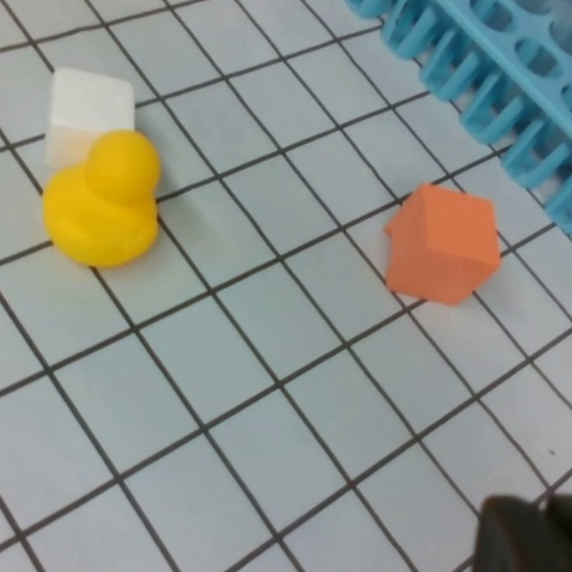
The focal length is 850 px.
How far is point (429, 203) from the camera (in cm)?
36.7
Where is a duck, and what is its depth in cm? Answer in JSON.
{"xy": [103, 197], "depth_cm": 33.0}
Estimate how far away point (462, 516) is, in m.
0.338
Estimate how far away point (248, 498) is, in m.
0.316
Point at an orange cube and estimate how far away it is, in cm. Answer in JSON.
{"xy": [443, 243], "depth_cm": 35.6}
